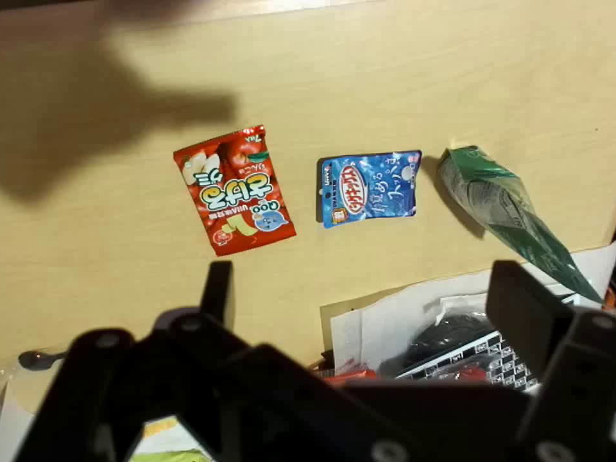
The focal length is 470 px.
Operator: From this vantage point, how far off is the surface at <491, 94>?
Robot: 525 millimeters
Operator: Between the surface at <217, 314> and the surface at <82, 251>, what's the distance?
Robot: 477 millimeters
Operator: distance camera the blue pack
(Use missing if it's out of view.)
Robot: 556 millimeters
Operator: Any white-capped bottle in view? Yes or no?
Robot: No
